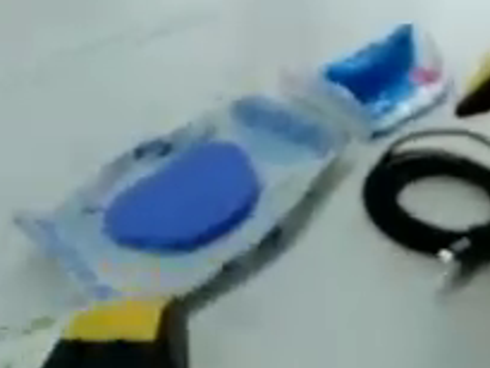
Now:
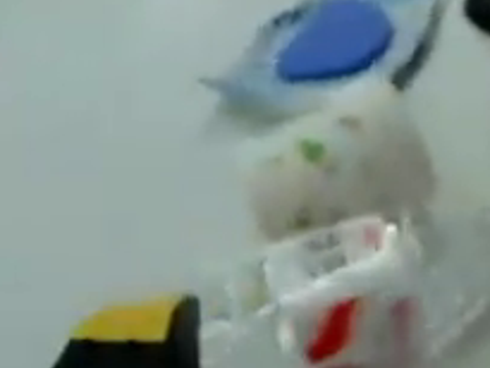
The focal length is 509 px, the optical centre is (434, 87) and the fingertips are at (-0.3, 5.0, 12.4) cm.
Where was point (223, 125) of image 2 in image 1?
[28, 277]
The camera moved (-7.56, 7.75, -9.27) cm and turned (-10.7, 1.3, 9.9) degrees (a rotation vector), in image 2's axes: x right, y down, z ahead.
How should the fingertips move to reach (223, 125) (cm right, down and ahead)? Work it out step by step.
Match in image 1: (28, 277)
Lens distortion: too large to triangulate
Depth by eye: about 31.3 cm
Right of the camera: about -13.8 cm
Down from the camera: about 2.5 cm
Offset = (right, down, depth) - fingertips = (-13.8, 2.5, 31.3) - (-0.3, 5.0, 12.4) = (-13.5, -2.5, 18.9) cm
Between the fingers? no
